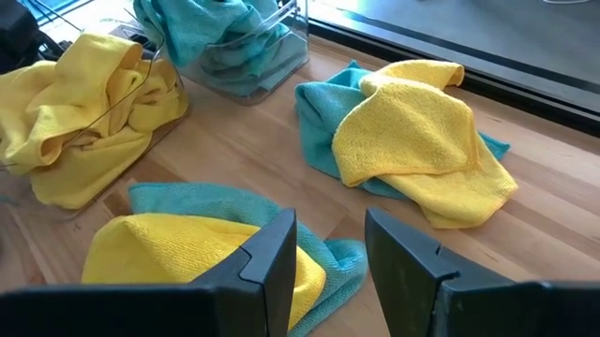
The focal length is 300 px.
### Please estimate the fingertips' distance from the yellow towel near (409, 141). Roughly is fine.
~8 in

### I want to know the distance between the gripper fingertips and the teal-blue microfiber towel near (201, 199). Roughly is fine.
~10 in

